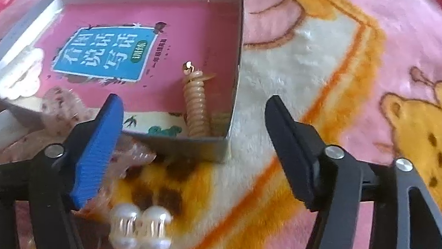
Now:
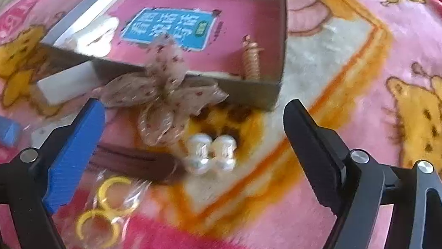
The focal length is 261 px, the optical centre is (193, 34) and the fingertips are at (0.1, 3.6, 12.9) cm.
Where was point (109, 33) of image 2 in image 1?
[35, 67]
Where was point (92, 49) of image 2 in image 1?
[17, 90]
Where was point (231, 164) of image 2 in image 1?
[165, 245]
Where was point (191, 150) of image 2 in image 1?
[115, 227]
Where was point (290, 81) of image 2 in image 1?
[251, 115]
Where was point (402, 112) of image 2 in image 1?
[402, 144]
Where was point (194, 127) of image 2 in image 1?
[125, 190]
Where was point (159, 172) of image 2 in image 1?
[88, 243]
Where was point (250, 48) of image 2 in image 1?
[193, 79]
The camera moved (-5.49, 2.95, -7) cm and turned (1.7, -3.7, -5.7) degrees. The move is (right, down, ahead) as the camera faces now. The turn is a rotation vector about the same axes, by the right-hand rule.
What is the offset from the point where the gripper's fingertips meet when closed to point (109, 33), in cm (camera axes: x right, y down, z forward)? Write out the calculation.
Match in image 1: (35, 67)
Lens distortion: too large to triangulate
Depth ≈ 34.3 cm
Right of the camera ≈ -11.5 cm
Down from the camera ≈ -0.1 cm
From the fingertips = (right, down, depth) − fingertips = (-11.5, -0.1, 34.3) − (0.1, 3.6, 12.9) = (-11.6, -3.7, 21.4) cm
Between the fingers? no
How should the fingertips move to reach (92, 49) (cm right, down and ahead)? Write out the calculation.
Match in image 1: (17, 90)
Lens distortion: too large to triangulate
Depth ≈ 31.9 cm
Right of the camera ≈ -13.0 cm
Down from the camera ≈ 2.0 cm
From the fingertips = (right, down, depth) − fingertips = (-13.0, 2.0, 31.9) − (0.1, 3.6, 12.9) = (-13.1, -1.6, 19.0) cm
Between the fingers? no
